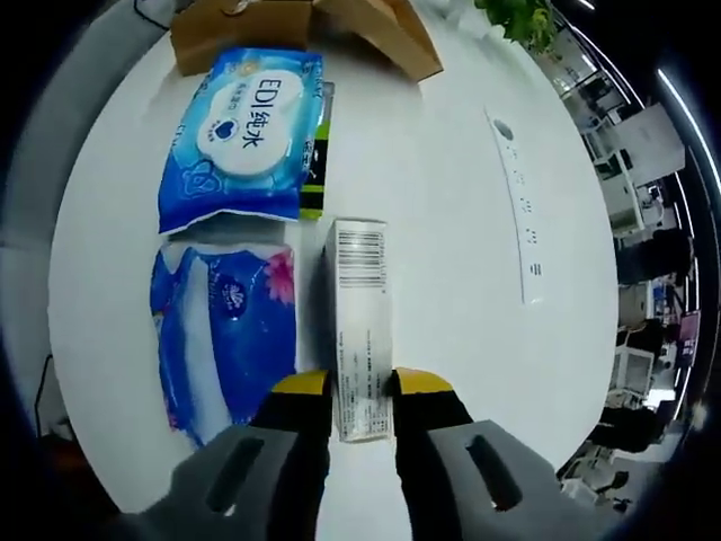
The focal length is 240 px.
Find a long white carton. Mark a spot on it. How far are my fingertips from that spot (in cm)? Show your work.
Where the fingertips would meet: pixel (381, 363), depth ≈ 12.8 cm
Long white carton: pixel (358, 327), depth ≈ 10.8 cm
Ahead = object depth - fingertip depth = 10.8 - 12.8 = -2.0 cm
Right of the fingertips ≈ -1.2 cm
Down from the fingertips ≈ -2.7 cm
Distance = √(ahead² + right² + down²) = √((-2.0)² + (-1.2)² + (-2.7)²) = 3.6 cm
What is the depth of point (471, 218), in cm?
21.6
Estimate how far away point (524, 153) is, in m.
0.275
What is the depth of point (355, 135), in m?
0.194
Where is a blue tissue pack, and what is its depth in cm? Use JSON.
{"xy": [225, 337], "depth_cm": 9.5}
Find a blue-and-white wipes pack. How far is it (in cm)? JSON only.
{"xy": [243, 135], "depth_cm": 13.0}
